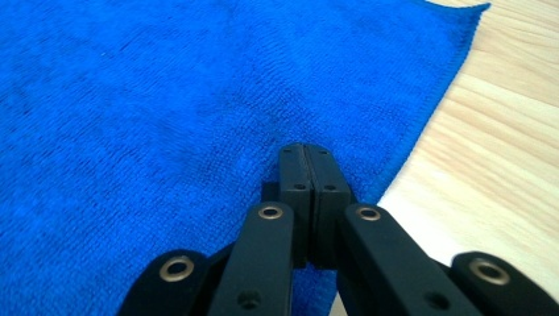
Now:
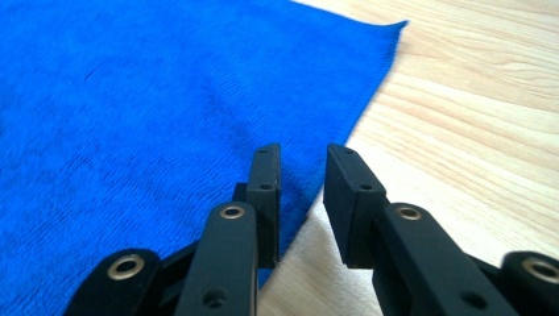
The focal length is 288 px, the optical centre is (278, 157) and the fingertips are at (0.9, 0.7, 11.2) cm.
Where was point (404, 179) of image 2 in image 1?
[448, 194]
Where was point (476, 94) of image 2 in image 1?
[531, 98]
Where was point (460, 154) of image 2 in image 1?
[512, 169]
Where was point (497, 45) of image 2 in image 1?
[554, 40]
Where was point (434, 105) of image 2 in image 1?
[484, 109]
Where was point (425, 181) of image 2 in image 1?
[472, 197]
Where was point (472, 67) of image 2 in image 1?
[527, 65]
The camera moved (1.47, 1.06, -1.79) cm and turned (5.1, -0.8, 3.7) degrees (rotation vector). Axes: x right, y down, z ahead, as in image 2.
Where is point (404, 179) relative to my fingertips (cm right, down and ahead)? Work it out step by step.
Same point in image 1: (448, 194)
Lens distortion: small
Without the rotation = (448, 194) rotated by (-5.1, 0.8, -3.7) degrees = (459, 209)
Shift in x = 459 - 404 = 55 px
Pixels from centre = 459 - 278 = 181 px
Depth = (focal length * move right - pixels from centre * move ahead) / shift = (288 * 1.47 - 181 * (-1.79)) / 55 = (423.36 - (-323.99)) / 55 = 747.35 / 55 = 13.6 cm
Right of the camera = (x - centre x) * depth / focal length = (404 - 278) * 13.6 / 288 = 5.9 cm
Down from the camera = (y - centre y) * depth / focal length = (179 - 157) * 13.6 / 288 = 1.0 cm
From the fingertips = (right, down, depth) - fingertips = (5.9, 1.0, 13.6) - (0.9, 0.7, 11.2) = (5.0, 0.3, 2.4) cm
Between the fingers? no
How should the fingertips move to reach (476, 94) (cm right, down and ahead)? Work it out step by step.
Same point in image 1: (531, 98)
Lens distortion: small
Without the rotation = (531, 98) rotated by (-5.1, 0.8, -3.7) degrees = (530, 108)
Shift in x = 530 - 476 = 54 px
Pixels from centre = 530 - 278 = 252 px
Depth = (focal length * move right - pixels from centre * move ahead) / shift = (288 * 1.47 - 252 * (-1.79)) / 54 = (423.36 - (-451.08)) / 54 = 874.44 / 54 = 16.2 cm
Right of the camera ~ 11.3 cm
Down from the camera ~ -3.6 cm
From the fingertips = (right, down, depth) - fingertips = (11.3, -3.6, 16.2) - (0.9, 0.7, 11.2) = (10.4, -4.3, 5.0) cm
Between the fingers? no
